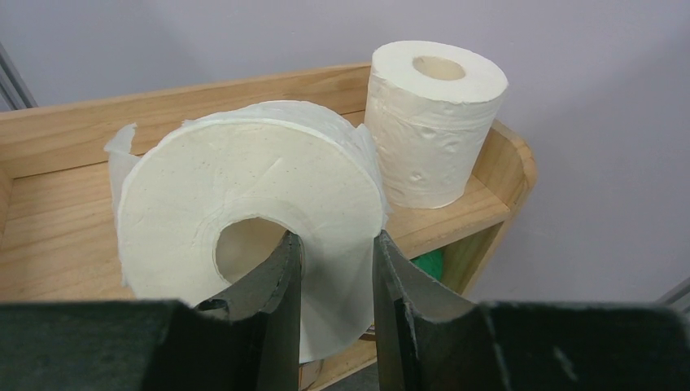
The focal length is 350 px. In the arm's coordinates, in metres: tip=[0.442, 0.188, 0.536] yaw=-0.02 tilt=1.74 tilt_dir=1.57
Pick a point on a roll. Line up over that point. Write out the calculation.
Roll: pixel (437, 85)
Spot straight below the gripper: (340, 237)
Error right in the image ≈ 0.063 m
Error up in the image ≈ 0.130 m
Image right, in the arm's axes = (cos(yaw), sin(yaw)) = (cos(-0.02), sin(-0.02)) = (1.000, -0.020)
Image up, in the arm's axes = (-sin(yaw), cos(yaw)) = (0.020, 1.000)
Move = error right × image right + error up × image up = 0.063 × (1.000, -0.020) + 0.130 × (0.020, 1.000) = (0.066, 0.129) m
Target = tip + move = (0.442, 0.188) + (0.066, 0.129) = (0.508, 0.317) m
Distance to move = √(0.066² + 0.129²) = 0.145 m
Already lined up (within 0.02 m)? 0.145 ≥ 0.02, so no
